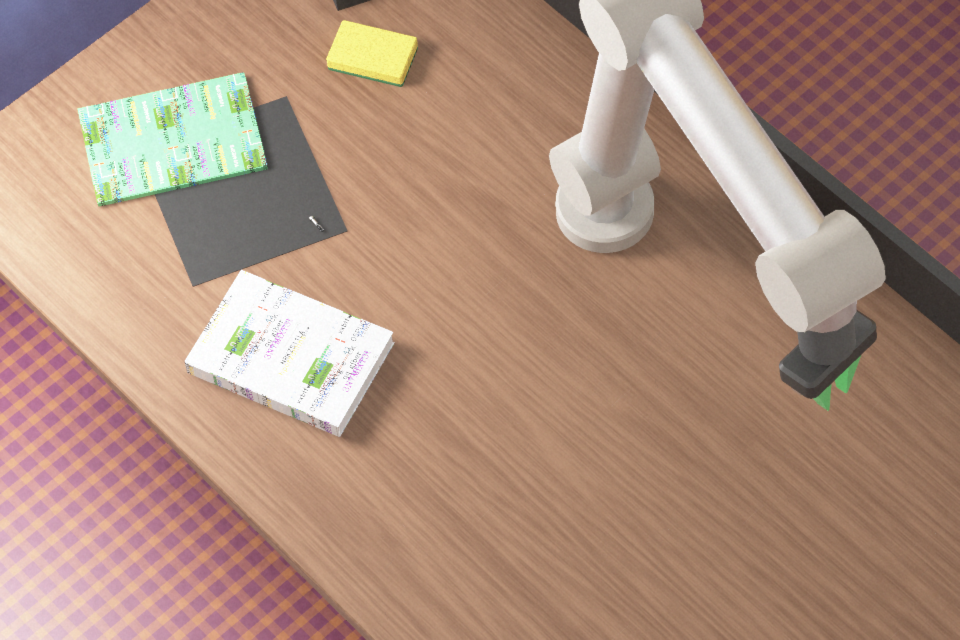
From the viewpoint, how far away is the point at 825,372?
11.512ft

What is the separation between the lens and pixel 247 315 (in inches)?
155.30

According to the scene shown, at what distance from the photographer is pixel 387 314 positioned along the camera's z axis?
3.972m

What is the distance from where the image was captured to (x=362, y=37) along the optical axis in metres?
4.181

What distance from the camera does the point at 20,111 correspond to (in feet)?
13.679

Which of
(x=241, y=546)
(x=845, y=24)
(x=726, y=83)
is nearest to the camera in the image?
(x=726, y=83)

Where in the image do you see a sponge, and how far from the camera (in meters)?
(372, 53), 4.165 meters

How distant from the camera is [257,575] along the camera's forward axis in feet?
14.604

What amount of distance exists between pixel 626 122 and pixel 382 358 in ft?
1.605

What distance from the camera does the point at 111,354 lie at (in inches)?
155.76

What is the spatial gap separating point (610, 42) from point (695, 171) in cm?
59.7

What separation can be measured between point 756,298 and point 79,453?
1208mm

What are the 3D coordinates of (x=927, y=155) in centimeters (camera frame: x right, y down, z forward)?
(74.4, -27.3, 479.8)

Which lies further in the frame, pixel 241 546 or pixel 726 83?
pixel 241 546

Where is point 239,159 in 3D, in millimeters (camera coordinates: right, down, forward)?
(-341, -228, 4098)

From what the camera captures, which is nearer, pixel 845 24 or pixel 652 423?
pixel 652 423

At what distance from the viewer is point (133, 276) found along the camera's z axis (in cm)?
401.9

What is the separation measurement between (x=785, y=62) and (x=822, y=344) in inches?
59.36
